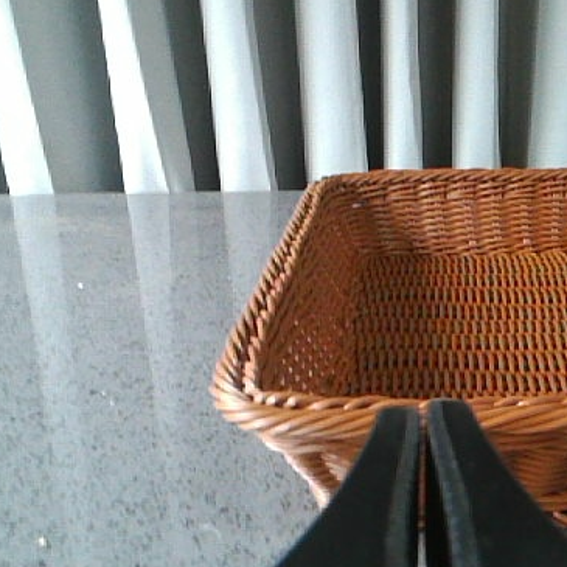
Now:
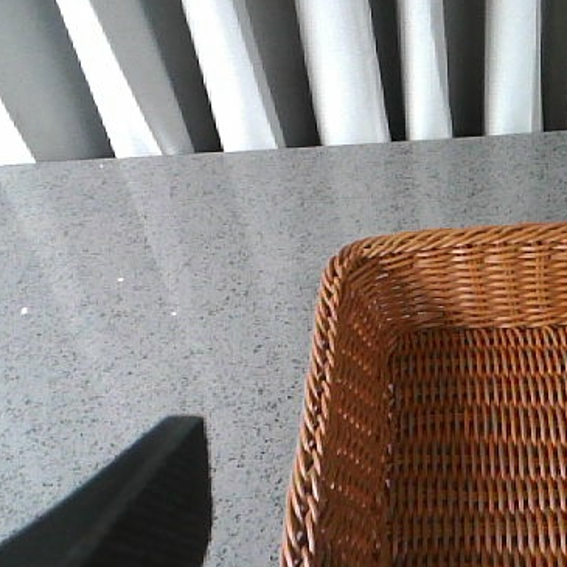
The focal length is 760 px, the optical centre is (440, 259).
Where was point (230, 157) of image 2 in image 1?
[228, 195]
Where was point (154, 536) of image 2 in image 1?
on the gripper
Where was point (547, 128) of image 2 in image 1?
hidden
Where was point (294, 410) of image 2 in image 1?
hidden
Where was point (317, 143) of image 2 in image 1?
hidden
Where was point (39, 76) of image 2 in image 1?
[73, 112]
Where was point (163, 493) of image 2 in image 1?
on the gripper
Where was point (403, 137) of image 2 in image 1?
hidden
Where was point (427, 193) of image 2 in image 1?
hidden
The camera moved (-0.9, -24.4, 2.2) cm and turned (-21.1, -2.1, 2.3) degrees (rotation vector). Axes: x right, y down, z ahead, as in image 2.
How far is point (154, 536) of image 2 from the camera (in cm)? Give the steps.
In image 1: it moves with the camera, so can't triangulate
Estimated depth ≈ 8.7 cm
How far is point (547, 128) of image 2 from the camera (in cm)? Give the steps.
In image 1: hidden, so can't triangulate
Estimated depth ≈ 69.4 cm
